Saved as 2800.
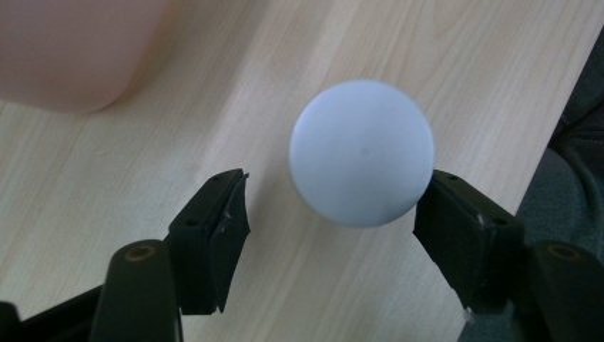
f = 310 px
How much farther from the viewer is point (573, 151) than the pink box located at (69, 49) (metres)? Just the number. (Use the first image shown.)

0.168

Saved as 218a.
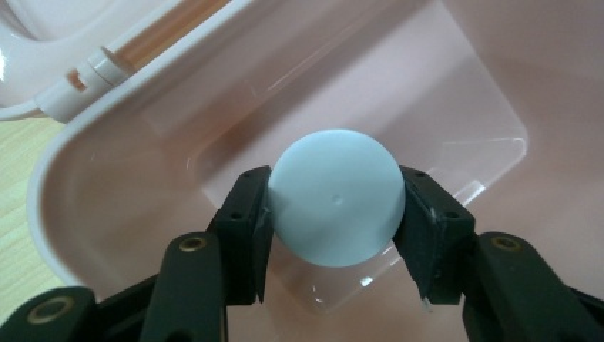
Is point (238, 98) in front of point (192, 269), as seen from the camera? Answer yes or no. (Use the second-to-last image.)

no

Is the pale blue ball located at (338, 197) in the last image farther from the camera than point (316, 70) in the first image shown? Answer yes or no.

no

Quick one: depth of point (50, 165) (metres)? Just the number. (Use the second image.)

0.075

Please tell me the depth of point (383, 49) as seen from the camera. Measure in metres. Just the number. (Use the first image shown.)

0.139

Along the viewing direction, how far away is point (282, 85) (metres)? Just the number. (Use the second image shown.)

0.201

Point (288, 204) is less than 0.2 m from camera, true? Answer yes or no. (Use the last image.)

yes

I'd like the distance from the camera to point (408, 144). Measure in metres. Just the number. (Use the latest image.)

0.213

